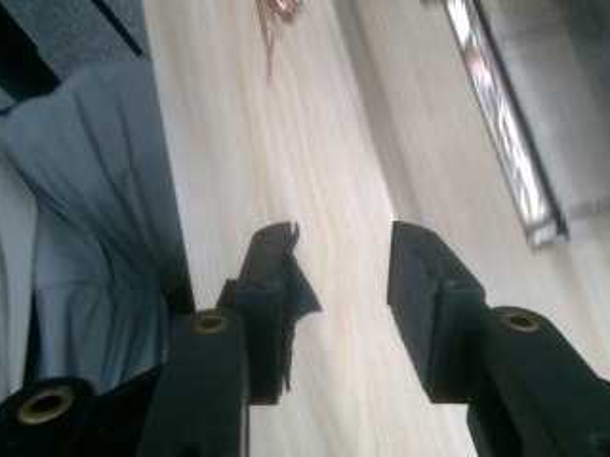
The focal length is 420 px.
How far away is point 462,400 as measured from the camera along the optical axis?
7.8 centimetres

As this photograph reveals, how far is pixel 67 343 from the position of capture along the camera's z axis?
24.7 cm

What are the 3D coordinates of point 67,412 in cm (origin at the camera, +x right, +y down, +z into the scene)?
(-3.2, 2.5, 5.6)

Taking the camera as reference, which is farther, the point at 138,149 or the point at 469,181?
the point at 138,149

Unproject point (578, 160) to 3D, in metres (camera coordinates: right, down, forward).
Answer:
(0.141, -0.035, 0.213)

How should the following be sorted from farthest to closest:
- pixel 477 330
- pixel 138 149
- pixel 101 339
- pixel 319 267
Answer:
pixel 138 149 > pixel 101 339 > pixel 319 267 > pixel 477 330

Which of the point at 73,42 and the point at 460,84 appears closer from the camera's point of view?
the point at 460,84

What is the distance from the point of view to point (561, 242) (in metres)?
0.207

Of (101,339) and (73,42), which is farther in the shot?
(73,42)

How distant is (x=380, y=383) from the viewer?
0.204 m

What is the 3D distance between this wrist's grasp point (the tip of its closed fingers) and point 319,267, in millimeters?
105

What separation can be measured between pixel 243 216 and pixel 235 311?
15.4cm

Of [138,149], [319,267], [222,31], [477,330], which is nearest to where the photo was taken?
[477,330]

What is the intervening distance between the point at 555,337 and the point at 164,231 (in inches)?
11.14

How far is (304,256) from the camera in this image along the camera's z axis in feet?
0.715

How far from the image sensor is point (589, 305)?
202mm

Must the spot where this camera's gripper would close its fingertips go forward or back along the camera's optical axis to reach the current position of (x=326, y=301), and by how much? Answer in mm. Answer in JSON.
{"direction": "forward", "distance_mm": 101}

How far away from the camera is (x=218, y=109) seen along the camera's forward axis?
0.774 ft

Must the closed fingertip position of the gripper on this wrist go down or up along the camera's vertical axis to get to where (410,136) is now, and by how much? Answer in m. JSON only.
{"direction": "up", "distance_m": 0.056}

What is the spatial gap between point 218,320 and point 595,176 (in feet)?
0.721

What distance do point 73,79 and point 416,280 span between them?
0.327m

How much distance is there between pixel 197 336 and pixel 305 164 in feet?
0.555

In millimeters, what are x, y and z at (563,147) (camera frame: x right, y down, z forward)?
(135, -42, 215)

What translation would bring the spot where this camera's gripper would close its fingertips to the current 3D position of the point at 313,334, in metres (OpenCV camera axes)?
(-0.004, 0.047, 0.099)

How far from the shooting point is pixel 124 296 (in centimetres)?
27.7

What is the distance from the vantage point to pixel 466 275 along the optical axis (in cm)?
7.6

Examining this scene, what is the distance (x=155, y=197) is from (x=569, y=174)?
0.262m
